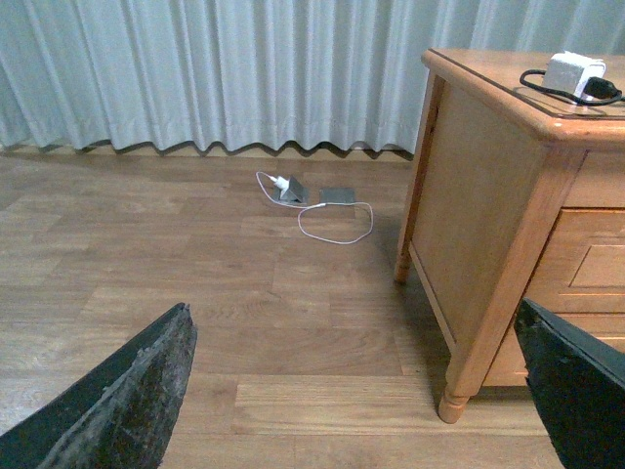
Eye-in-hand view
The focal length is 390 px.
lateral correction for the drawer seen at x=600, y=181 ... Right.
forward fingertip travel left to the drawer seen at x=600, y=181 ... 0.28m.
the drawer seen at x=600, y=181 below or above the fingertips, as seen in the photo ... Above.
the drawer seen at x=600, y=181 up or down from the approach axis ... Down.
